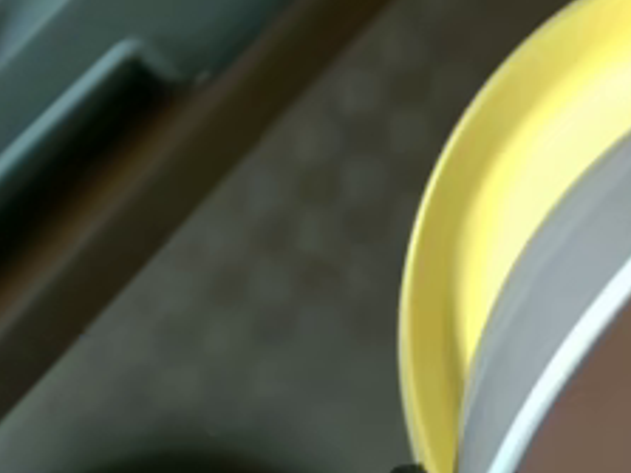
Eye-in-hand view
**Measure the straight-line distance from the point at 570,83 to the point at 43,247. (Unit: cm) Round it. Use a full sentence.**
The point at 43,247 lies at a distance from the point at 570,83 of about 14 centimetres.

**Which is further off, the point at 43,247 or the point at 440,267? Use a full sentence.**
Of the two, the point at 43,247 and the point at 440,267, the farther is the point at 43,247.

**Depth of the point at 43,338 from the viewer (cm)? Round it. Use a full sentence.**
The camera is separated from the point at 43,338 by 25 centimetres.

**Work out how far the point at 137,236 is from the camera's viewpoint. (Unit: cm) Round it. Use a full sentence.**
The camera sees the point at 137,236 at a depth of 25 centimetres.

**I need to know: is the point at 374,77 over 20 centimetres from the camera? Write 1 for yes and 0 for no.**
1

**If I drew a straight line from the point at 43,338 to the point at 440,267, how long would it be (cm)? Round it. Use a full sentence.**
The point at 43,338 and the point at 440,267 sit about 11 centimetres from each other.

